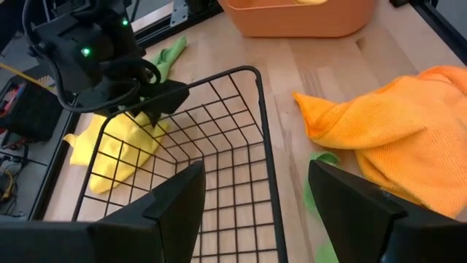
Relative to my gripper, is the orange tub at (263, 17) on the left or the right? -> right
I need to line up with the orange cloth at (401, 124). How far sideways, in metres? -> right by 0.152 metres
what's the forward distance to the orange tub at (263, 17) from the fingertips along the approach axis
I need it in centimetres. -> approx. 36.7 centimetres
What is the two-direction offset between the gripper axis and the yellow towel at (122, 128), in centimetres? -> left by 22.7 centimetres; down by 8.7 centimetres
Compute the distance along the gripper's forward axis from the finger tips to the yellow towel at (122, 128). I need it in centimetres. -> approx. 32.7 centimetres
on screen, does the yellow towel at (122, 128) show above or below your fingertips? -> above
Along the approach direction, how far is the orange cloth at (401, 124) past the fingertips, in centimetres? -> approx. 12.3 centimetres
